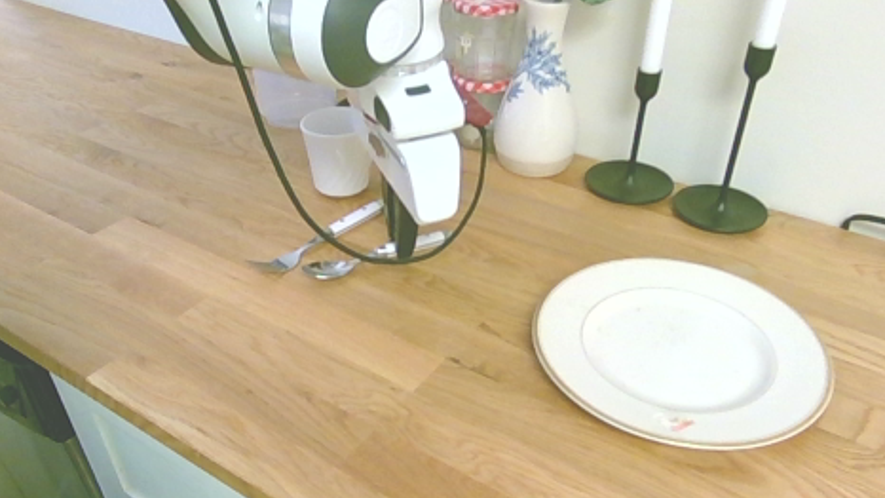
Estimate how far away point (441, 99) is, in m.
0.611
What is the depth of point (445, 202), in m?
0.638
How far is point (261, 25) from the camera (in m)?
0.525
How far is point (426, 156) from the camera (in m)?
0.613
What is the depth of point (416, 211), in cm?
63.6
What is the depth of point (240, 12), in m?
0.529
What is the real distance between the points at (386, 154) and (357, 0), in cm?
19.7
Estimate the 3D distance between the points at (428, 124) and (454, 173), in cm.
4.9
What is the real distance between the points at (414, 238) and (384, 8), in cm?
27.9
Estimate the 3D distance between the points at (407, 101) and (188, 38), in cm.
17.4
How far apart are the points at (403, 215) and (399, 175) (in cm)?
7.2
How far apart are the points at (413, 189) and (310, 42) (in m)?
0.154
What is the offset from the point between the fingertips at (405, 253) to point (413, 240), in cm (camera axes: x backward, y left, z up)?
2.4, -0.9, 1.2
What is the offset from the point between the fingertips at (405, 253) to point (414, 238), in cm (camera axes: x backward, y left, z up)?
2.5, -1.0, 1.3
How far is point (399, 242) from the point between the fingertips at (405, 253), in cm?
3.1
